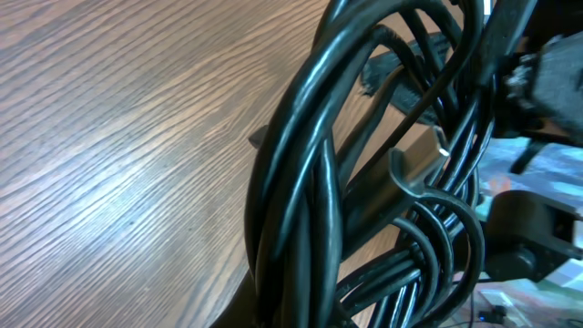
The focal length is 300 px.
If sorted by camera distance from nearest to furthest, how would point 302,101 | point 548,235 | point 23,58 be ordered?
point 302,101 → point 23,58 → point 548,235

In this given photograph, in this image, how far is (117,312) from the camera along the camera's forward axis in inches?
9.40

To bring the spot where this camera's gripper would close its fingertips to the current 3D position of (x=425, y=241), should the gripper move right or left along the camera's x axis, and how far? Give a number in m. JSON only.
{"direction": "right", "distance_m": 0.046}

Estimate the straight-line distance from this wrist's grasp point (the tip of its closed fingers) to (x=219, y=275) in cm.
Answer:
21.6

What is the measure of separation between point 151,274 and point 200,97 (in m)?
0.187

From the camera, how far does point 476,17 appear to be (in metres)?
0.108

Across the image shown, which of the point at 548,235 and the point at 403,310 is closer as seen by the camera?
the point at 403,310

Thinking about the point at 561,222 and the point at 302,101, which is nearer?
the point at 302,101

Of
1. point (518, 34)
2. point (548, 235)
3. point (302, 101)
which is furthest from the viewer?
point (548, 235)

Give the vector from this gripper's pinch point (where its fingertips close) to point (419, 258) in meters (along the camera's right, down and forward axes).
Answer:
(0.046, 0.000, 0.010)

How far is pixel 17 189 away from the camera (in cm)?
22.9

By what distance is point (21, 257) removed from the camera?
0.721 feet

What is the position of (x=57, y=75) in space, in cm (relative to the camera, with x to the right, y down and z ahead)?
(-21.2, -8.1, 26.5)

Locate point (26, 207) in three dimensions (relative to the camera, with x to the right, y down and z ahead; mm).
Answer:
(-208, 34, 229)

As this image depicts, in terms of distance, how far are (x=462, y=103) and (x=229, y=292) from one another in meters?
0.258

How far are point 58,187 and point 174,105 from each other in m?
0.127

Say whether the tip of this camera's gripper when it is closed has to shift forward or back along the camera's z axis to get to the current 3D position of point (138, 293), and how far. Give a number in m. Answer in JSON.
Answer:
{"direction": "forward", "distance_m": 0.154}

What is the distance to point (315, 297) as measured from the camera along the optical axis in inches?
2.46

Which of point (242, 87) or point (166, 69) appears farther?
point (242, 87)

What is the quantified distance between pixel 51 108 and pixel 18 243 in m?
0.114

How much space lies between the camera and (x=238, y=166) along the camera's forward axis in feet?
1.075

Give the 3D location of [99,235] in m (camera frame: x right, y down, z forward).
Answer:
(-0.162, 0.060, 0.247)

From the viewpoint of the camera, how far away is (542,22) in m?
0.156

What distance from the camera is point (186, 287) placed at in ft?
0.882

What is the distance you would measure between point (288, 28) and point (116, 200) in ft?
1.052

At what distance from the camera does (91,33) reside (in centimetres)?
29.0

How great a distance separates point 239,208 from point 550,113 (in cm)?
26.5
